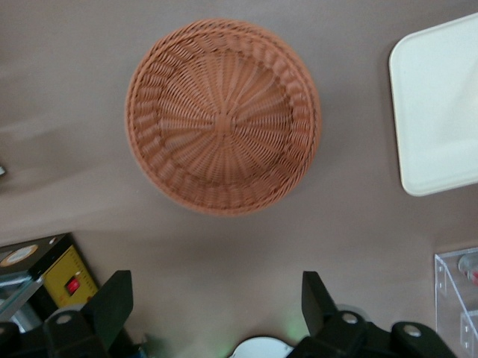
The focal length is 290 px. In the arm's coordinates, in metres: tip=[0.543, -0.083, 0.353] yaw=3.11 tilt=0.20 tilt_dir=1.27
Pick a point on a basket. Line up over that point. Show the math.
Basket: at (222, 115)
Going straight down, the gripper lands at: (243, 141)
Gap right in the picture ~ -0.033 m
Gap up in the picture ~ 0.043 m
Picture right, in the arm's axes = (cos(yaw), sin(yaw)) = (cos(3.11), sin(3.11)) = (-1.000, 0.032)
Picture up, in the arm's axes = (-sin(yaw), cos(yaw)) = (-0.032, -1.000)
Move = gap right * picture right + gap up * picture up = -0.033 * (-1.000, 0.032) + 0.043 * (-0.032, -1.000) = (0.032, -0.044) m
Goal = tip + move = (0.543, -0.083) + (0.032, -0.044) = (0.575, -0.127) m
Distance to move = sqrt(0.032**2 + (-0.044)**2) = 0.054 m
Lined up already (within 0.02 m)? 0.054 >= 0.02, so no
